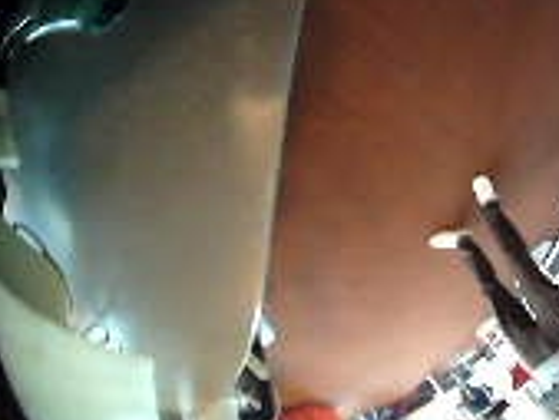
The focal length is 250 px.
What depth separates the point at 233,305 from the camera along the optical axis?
0.12 metres

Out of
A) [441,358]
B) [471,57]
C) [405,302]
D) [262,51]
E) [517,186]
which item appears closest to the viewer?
[262,51]

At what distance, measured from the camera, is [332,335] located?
1.72m

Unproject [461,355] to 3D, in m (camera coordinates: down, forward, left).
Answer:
(2.651, 3.089, -2.746)

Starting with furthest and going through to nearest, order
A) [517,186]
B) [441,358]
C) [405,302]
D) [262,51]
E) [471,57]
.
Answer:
[441,358] → [405,302] → [517,186] → [471,57] → [262,51]

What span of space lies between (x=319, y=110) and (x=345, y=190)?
355 mm

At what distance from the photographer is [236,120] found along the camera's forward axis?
7.3cm

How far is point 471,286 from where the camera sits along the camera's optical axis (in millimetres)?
1713

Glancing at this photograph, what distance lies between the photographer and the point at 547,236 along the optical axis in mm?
1478

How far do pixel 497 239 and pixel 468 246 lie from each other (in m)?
0.22

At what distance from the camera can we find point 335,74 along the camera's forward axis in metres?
0.78

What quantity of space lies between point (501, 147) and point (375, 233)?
0.85 meters

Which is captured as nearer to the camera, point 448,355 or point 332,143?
point 332,143

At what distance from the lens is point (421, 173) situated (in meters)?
1.00

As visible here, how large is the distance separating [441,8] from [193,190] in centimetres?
103.6

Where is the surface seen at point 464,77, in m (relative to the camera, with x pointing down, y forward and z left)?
(-0.570, 0.734, -0.688)

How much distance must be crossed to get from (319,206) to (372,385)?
2.84 m

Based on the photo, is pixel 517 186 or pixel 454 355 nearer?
pixel 517 186

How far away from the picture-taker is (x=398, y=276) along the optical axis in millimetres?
1430

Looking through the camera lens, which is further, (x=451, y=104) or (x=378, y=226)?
(x=378, y=226)

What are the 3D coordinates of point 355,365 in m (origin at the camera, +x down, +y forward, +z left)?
(1.510, 2.147, -0.575)

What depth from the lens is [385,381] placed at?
270.9 cm

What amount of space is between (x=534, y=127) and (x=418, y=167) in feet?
2.72
